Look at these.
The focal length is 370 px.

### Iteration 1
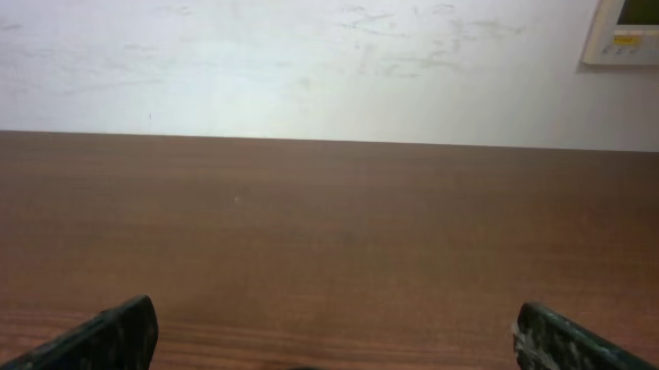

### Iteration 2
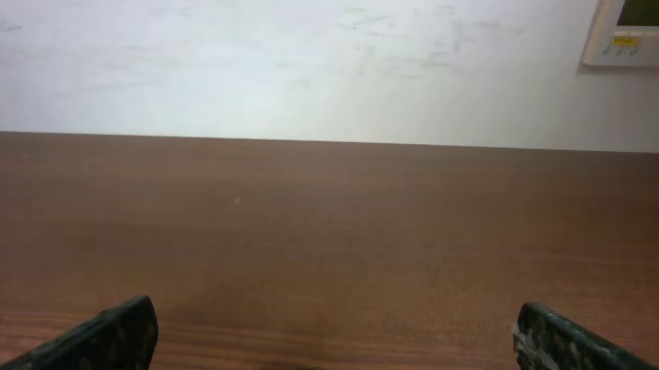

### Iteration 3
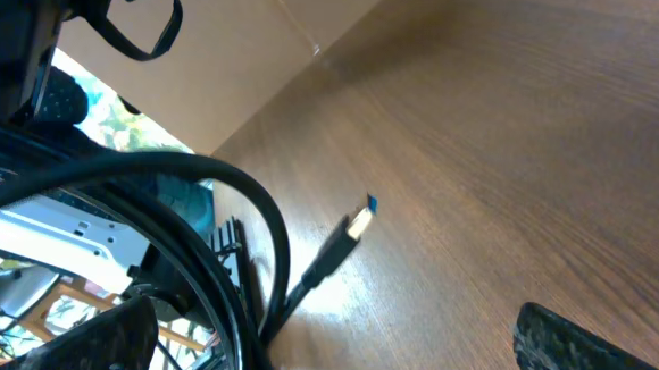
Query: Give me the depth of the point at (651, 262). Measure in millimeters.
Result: 273 millimeters
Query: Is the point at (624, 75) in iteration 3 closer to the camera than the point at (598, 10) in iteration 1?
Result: yes
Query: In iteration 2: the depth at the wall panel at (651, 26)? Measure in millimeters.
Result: 500 millimeters
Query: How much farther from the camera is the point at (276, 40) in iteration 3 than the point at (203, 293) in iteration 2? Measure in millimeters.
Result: 562 millimeters
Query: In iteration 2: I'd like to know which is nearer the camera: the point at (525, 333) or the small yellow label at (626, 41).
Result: the point at (525, 333)
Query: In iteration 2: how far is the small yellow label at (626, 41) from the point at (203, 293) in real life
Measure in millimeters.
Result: 641 millimeters
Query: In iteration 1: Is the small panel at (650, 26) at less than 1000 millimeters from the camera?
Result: yes
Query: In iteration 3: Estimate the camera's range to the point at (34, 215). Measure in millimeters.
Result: 371 millimeters
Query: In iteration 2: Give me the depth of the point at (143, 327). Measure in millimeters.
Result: 89 millimeters
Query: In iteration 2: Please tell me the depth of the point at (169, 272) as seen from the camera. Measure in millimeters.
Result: 353 millimeters
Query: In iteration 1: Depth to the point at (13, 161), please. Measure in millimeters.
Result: 558 millimeters
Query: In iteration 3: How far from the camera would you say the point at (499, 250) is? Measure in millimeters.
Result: 352 millimeters
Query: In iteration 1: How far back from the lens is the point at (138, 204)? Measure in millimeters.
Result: 456 millimeters
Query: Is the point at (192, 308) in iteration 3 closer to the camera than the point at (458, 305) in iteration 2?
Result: no
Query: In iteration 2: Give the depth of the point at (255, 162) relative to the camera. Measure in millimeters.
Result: 562 millimeters
